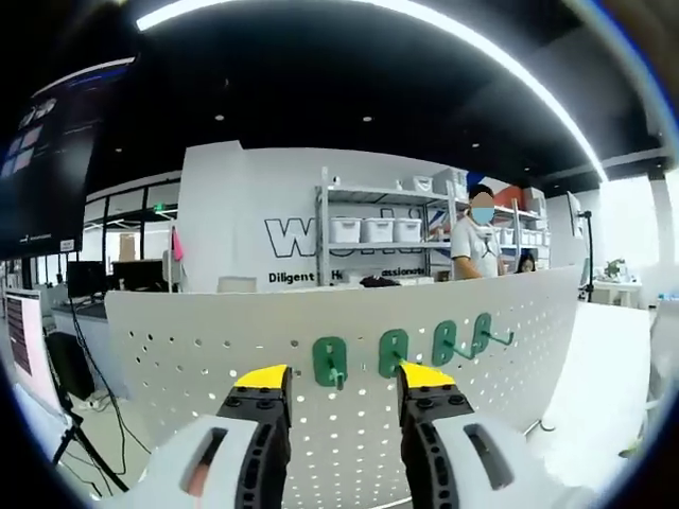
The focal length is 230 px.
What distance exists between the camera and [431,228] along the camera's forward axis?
3.067 m

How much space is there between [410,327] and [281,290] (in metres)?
2.558

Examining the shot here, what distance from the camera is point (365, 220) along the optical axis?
223.5 centimetres

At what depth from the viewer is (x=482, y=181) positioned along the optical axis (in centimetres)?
331.2

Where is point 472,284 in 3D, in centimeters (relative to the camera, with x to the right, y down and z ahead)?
(12.2, 2.2, 18.3)

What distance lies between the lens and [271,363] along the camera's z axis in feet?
0.500

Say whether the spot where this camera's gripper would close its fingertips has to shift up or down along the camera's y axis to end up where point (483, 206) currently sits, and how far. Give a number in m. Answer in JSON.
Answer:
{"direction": "up", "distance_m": 0.478}

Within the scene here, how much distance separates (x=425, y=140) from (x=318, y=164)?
148.0 centimetres

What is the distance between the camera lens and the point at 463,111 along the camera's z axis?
190.1 centimetres

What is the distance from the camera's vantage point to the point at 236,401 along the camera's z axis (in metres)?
0.070

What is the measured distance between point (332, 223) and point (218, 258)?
1.364 meters

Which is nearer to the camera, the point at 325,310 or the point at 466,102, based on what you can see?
the point at 325,310

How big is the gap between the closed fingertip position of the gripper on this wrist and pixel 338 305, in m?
0.040

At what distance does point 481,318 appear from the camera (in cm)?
18.7

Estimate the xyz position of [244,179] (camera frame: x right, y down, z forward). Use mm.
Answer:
(-1198, -1012, 2472)

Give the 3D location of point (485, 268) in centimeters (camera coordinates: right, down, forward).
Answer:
(107.4, 5.5, 143.0)

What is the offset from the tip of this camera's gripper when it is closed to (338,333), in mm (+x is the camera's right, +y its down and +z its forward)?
(1, 3, 36)

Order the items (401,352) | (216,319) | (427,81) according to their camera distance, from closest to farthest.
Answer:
(216,319) → (401,352) → (427,81)

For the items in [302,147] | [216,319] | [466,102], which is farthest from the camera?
[302,147]

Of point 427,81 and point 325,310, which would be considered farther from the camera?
point 427,81

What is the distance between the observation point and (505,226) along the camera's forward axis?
320.7cm

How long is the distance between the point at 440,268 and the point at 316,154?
92.30 inches

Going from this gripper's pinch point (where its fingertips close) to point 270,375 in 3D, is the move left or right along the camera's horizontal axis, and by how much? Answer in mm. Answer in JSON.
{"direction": "left", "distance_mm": 31}

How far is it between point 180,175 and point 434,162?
3.963m

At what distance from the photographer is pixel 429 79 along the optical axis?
1.528 metres

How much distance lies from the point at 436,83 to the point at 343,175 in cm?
165.3

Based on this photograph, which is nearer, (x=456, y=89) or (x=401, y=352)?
(x=401, y=352)
